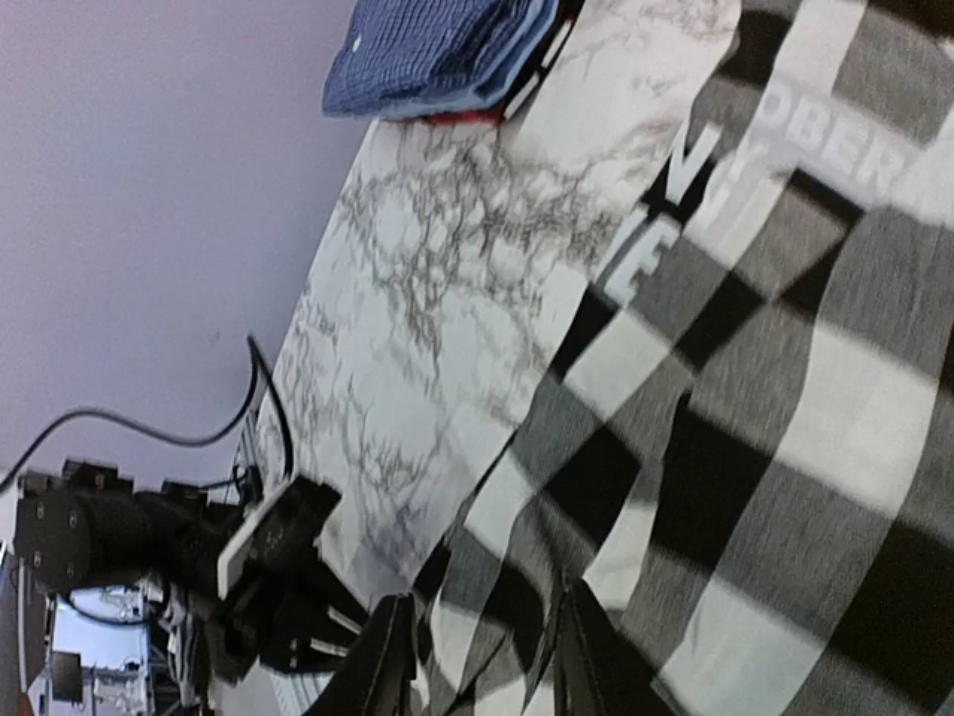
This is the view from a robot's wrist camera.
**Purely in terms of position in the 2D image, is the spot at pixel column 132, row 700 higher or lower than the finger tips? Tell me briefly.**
In the 2D image, the spot at pixel column 132, row 700 appears lower than the finger tips.

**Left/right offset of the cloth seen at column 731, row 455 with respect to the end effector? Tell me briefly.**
3 inches to the right, roughly.

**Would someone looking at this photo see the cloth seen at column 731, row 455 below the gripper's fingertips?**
No.

